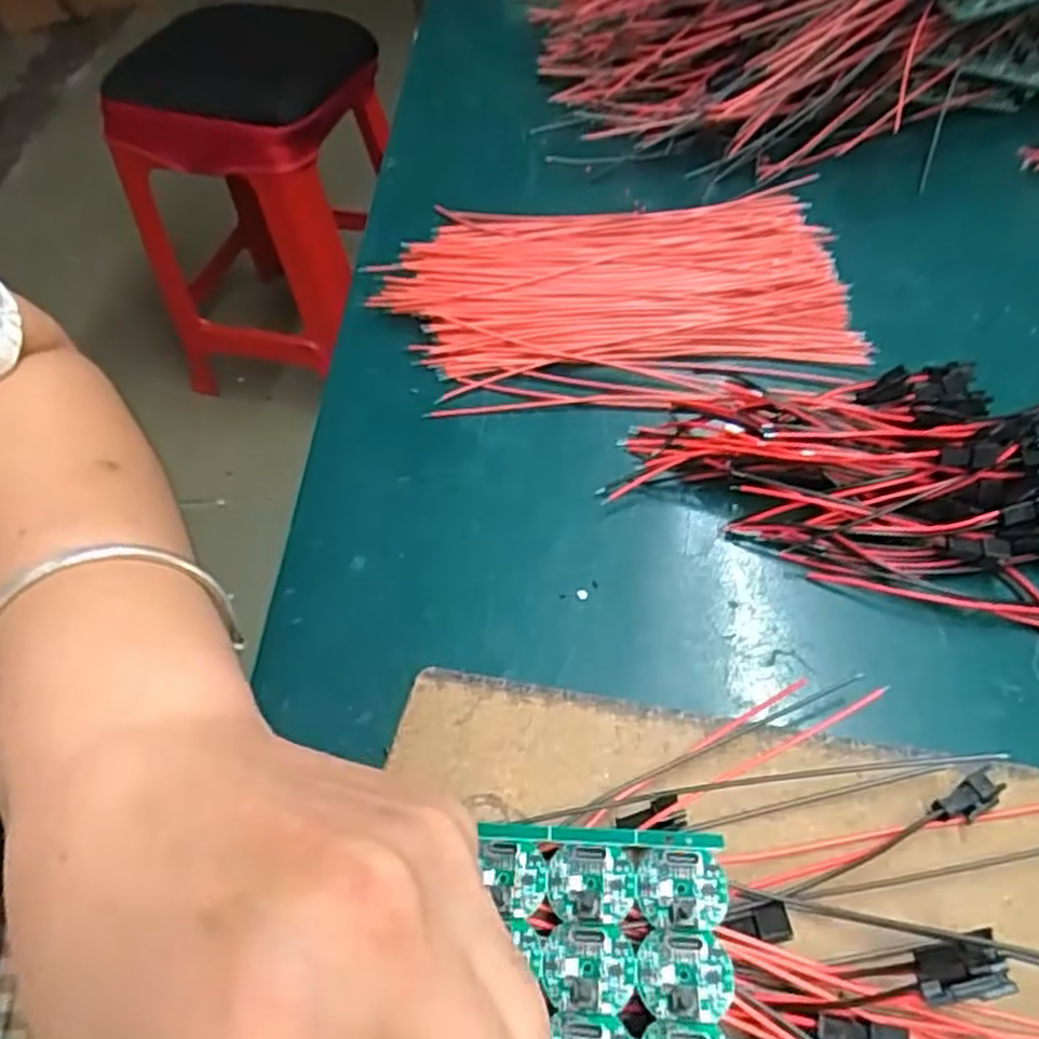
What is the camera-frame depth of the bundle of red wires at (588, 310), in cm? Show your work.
Edges: (366, 304), (835, 267)
Physical span across the view ≈ 21.2 cm
Apparent span = sqrt((835 - 366)^2 + (304 - 267)^2) = 470 px
Focal length ≈ 810 px
Distance = focal length * physical span / apparent span = 810 * 21.2 / 470 = 36.5 cm
